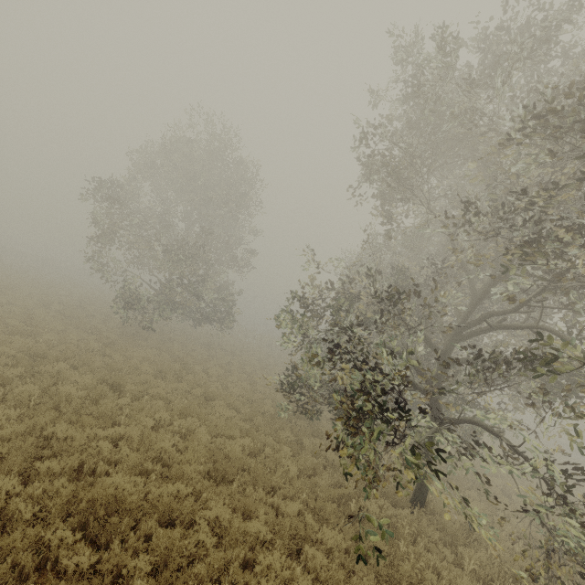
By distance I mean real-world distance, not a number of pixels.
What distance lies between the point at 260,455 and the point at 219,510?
319 centimetres

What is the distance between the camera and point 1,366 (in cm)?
998

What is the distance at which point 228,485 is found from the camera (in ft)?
24.3

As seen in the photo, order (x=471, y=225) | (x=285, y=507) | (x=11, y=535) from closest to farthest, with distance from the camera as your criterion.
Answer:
(x=11, y=535)
(x=471, y=225)
(x=285, y=507)

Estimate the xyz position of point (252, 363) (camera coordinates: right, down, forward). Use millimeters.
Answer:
(-3290, 5862, 24203)

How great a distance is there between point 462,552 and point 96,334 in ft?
60.9

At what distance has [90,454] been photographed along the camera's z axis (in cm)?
703

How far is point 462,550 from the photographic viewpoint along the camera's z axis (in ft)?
25.8

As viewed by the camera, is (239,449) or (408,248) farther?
(408,248)

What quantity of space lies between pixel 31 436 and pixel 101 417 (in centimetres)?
193

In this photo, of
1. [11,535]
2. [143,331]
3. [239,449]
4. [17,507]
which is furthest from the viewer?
[143,331]

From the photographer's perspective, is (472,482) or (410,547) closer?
(410,547)

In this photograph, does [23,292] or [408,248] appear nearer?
[408,248]

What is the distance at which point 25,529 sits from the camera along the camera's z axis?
443 cm

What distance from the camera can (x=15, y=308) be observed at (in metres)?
16.0

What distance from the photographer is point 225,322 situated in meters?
23.9

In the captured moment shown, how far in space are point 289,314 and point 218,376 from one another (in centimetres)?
830

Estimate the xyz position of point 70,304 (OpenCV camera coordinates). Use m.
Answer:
(-16.44, 0.91, 21.69)

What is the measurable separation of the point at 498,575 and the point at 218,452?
750 centimetres

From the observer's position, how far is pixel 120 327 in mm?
20141
